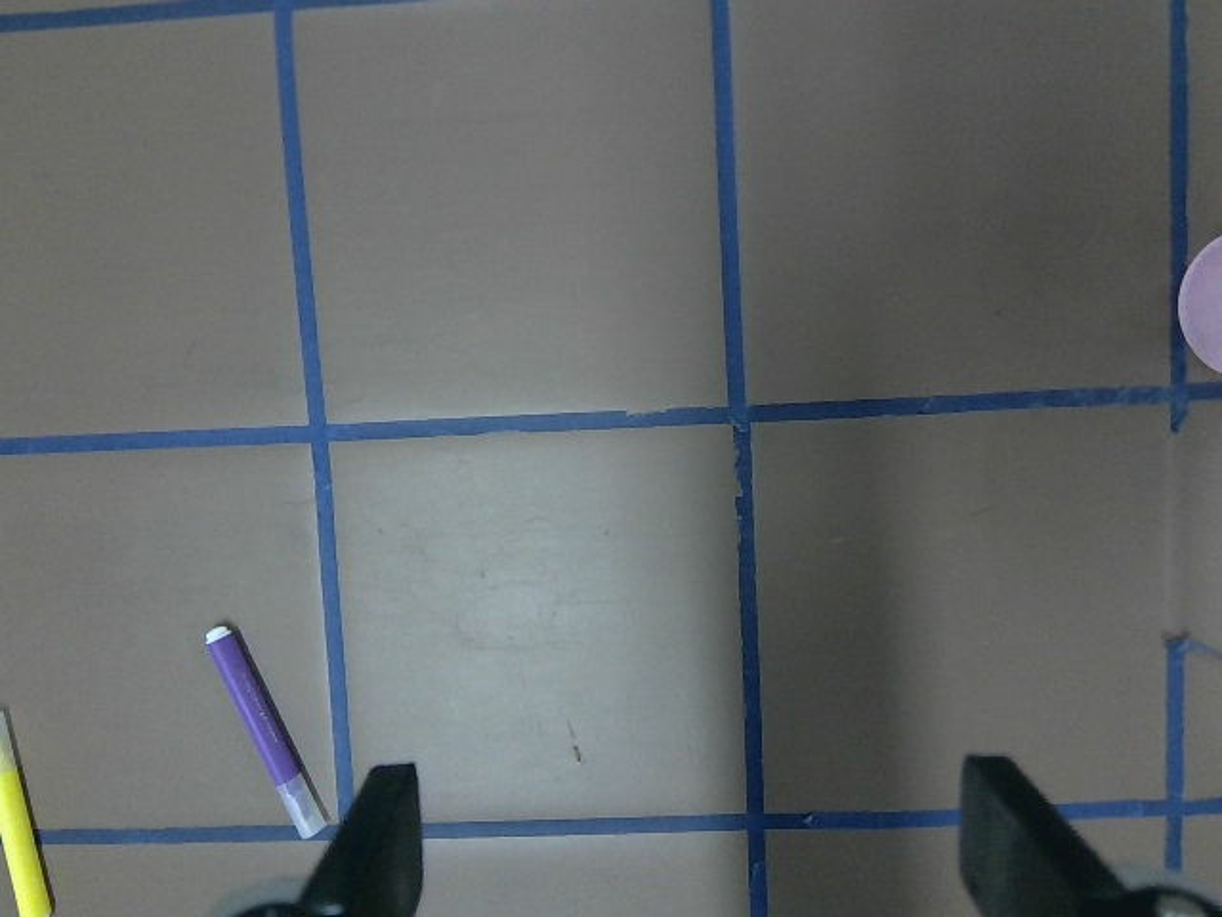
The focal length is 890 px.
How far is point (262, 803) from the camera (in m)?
0.530
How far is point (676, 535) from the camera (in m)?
0.508
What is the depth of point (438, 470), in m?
0.510
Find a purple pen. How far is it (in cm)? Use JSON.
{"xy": [249, 692], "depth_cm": 51.6}
